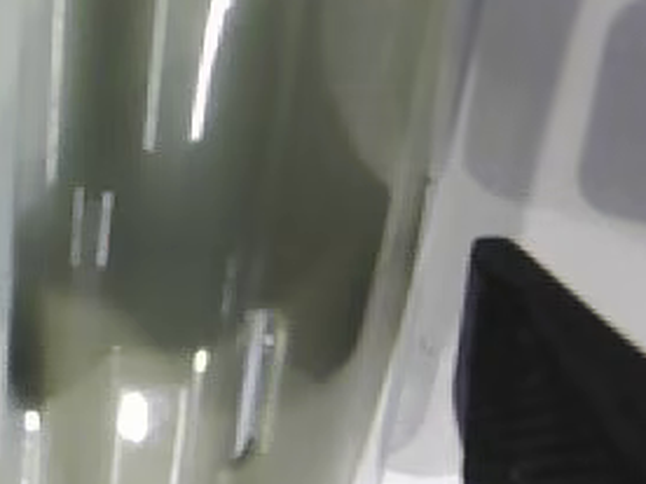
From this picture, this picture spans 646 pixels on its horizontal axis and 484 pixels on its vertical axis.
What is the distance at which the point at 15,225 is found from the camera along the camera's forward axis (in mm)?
111

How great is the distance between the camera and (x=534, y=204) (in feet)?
0.470

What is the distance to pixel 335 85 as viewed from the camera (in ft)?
0.319

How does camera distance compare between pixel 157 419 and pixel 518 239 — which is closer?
pixel 157 419

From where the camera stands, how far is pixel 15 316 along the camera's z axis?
0.114m

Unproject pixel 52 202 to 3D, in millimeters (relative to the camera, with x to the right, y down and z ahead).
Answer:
(-25, -4, 106)

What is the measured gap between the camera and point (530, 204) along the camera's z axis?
0.471 feet

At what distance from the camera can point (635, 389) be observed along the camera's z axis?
0.305 feet

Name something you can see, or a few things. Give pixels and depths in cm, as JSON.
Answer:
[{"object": "lunch box", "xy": [62, 29], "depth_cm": 9.7}]

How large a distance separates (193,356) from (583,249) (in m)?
0.055

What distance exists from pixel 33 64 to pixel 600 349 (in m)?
0.055

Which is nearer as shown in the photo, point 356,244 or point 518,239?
point 356,244

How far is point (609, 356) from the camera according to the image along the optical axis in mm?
97

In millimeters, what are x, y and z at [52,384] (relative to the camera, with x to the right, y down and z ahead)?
(-26, 14, 114)

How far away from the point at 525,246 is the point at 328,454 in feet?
0.139

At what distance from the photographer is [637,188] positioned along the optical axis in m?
0.133
